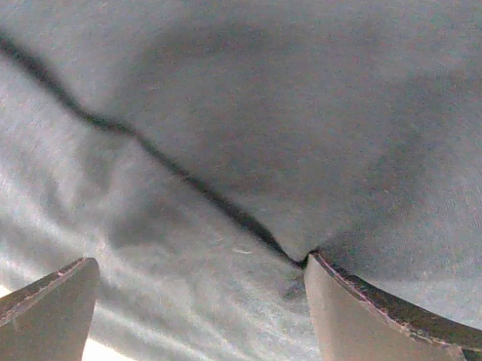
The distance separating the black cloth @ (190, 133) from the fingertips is 2 inches.
